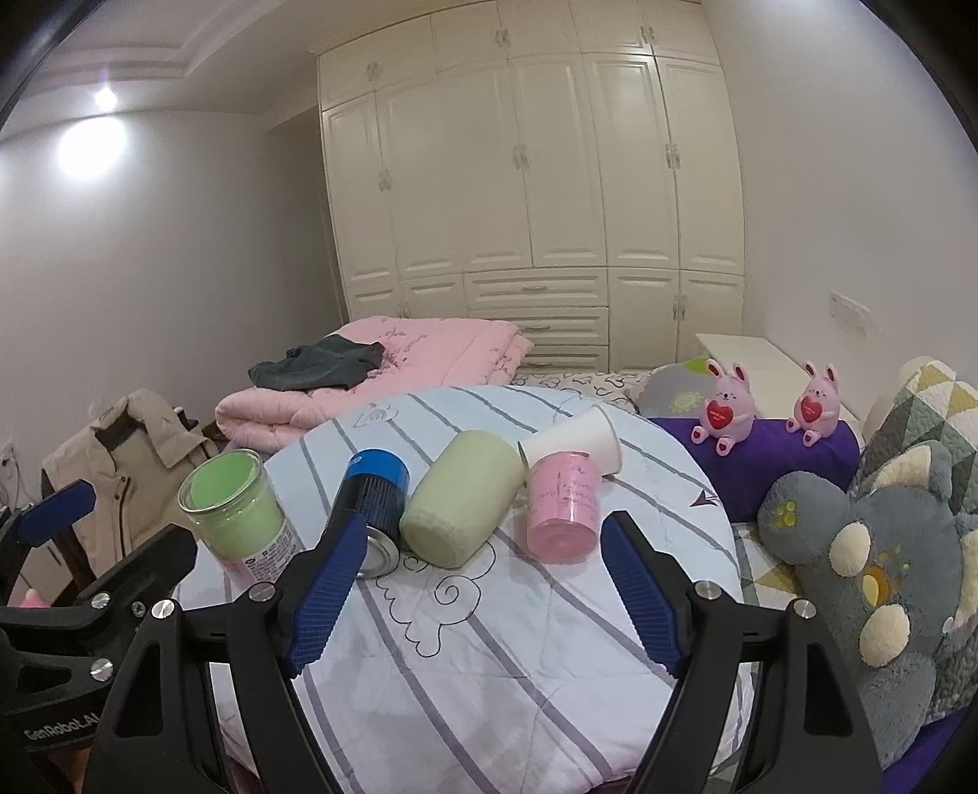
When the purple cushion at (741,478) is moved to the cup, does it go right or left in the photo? left
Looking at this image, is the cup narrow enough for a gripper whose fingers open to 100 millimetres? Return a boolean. true
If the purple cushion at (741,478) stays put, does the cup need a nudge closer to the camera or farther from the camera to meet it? farther
